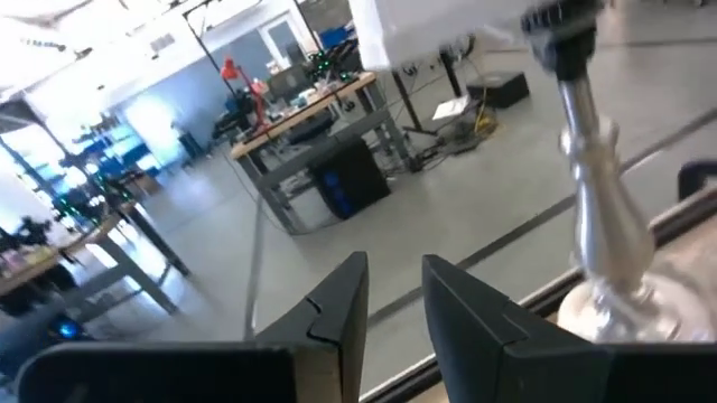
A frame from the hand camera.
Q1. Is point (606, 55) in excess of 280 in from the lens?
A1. No

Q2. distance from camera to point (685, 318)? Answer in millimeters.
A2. About 326 mm

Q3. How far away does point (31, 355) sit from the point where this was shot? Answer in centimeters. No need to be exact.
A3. About 236 cm

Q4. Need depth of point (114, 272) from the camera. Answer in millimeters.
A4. About 2655 mm

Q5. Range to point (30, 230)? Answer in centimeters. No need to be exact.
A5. About 290 cm

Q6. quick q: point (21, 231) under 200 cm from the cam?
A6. No

